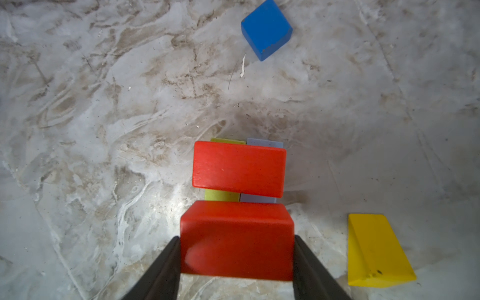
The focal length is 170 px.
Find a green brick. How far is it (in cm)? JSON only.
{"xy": [222, 194], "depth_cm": 12.2}
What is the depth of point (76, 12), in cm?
16.7
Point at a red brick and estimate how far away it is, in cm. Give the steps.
Position in the image: (239, 169)
Endpoints: (193, 165), (284, 173)
Size in pixels = sqrt((284 - 193)**2 + (173 - 165)**2) = 91 px
Actual size ~ 5.9 cm
Distance from the camera = focal length * actual size / size in pixels = 170 * 5.9 / 91 = 11.0 cm
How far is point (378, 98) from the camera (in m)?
0.137
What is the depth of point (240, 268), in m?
0.086
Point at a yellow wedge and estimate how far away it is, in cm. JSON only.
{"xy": [376, 249], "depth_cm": 12.4}
